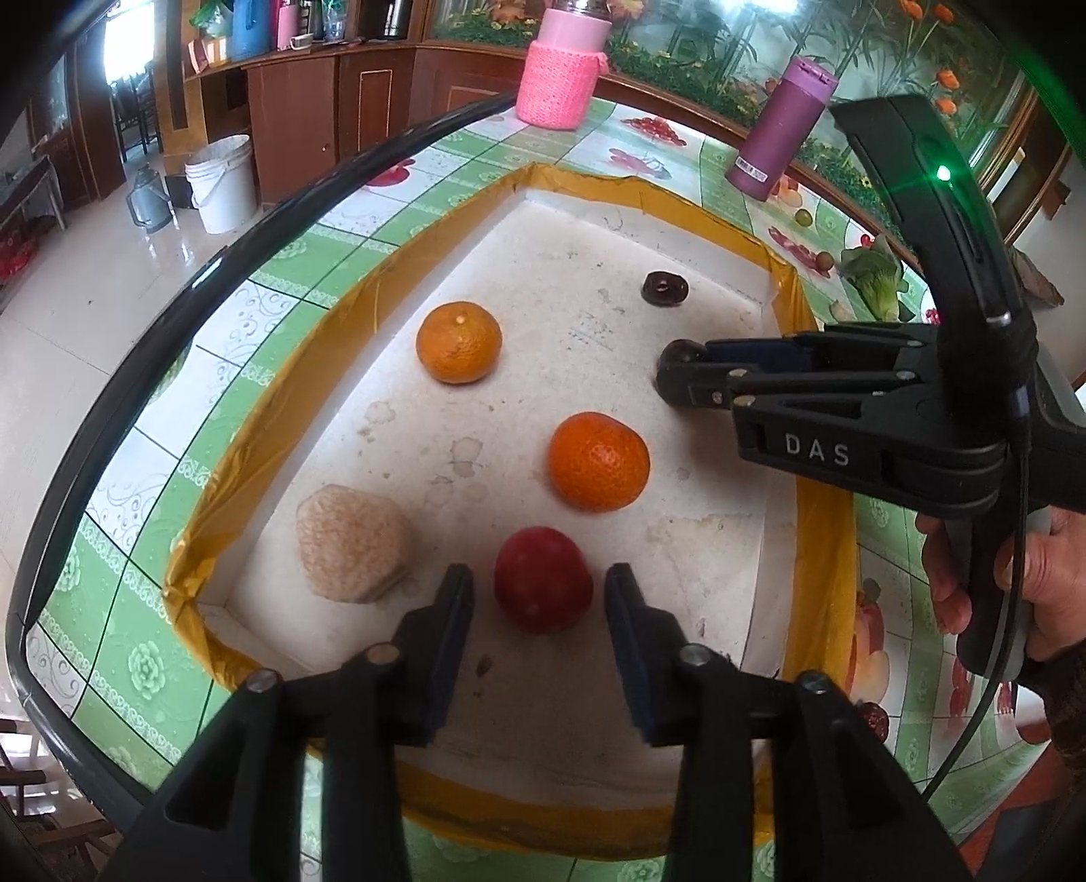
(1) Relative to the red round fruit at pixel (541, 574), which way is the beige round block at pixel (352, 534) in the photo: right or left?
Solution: left
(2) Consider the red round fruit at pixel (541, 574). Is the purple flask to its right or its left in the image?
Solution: right
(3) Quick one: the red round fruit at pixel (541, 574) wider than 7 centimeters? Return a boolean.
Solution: False
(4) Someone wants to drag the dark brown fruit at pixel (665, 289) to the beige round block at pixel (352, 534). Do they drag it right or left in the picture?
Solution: left
